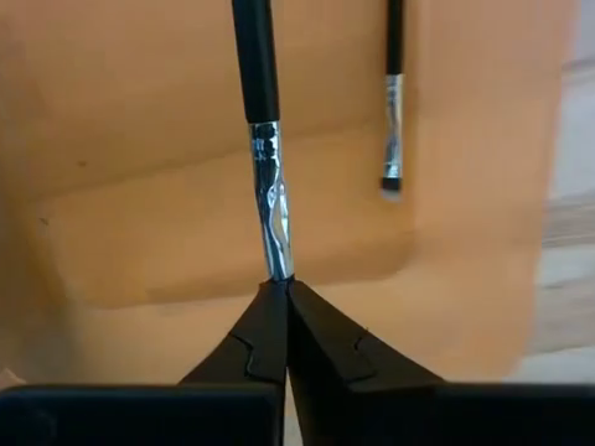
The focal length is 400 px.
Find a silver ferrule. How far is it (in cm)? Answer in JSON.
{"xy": [264, 131], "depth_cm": 10.2}
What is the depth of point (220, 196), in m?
0.18
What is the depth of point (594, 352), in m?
0.21
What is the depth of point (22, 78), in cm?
15.9
